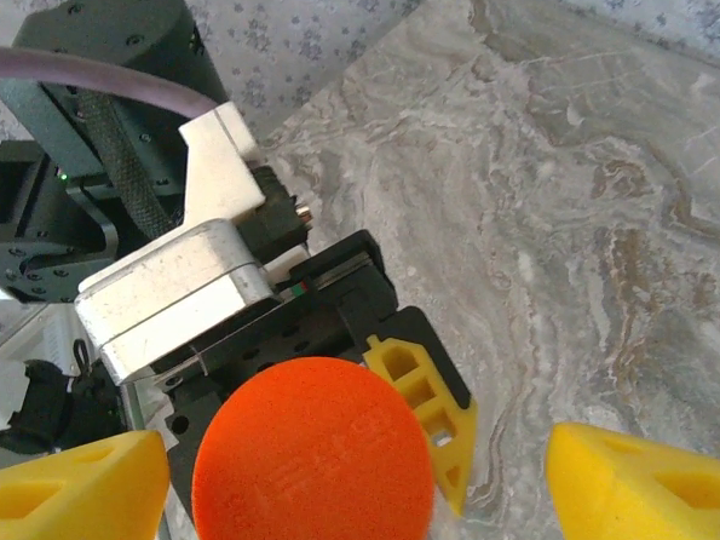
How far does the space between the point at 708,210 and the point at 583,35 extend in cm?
26.6

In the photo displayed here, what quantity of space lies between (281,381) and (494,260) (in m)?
0.393

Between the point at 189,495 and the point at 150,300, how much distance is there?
78 mm

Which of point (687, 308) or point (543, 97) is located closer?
point (687, 308)

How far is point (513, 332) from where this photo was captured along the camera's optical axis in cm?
42.4

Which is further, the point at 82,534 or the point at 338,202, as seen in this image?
the point at 338,202

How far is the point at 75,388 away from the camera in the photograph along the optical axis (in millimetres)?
628

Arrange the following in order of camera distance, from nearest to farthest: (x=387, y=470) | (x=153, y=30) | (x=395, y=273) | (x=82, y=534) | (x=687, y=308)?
(x=82, y=534) < (x=387, y=470) < (x=153, y=30) < (x=687, y=308) < (x=395, y=273)

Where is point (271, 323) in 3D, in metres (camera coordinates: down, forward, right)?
(0.019, 0.170, -0.032)

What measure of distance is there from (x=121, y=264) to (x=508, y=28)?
0.631 m

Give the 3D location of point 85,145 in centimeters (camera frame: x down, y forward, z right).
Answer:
(-4.6, 17.0, -10.1)

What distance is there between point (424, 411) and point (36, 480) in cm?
11.2

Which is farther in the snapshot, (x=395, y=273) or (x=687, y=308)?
(x=395, y=273)

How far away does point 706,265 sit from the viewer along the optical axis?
382 mm

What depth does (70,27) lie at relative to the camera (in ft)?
0.520

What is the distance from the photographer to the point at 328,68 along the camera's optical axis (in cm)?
77.0

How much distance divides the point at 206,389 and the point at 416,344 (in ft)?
0.249

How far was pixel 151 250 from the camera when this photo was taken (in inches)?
4.27

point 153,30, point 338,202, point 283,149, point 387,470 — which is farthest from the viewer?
point 283,149

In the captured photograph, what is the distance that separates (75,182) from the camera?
0.192 metres

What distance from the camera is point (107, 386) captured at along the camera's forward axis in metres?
0.612

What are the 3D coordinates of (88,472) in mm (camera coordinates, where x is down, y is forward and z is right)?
(31, 72, -42)

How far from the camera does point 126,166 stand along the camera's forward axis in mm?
154
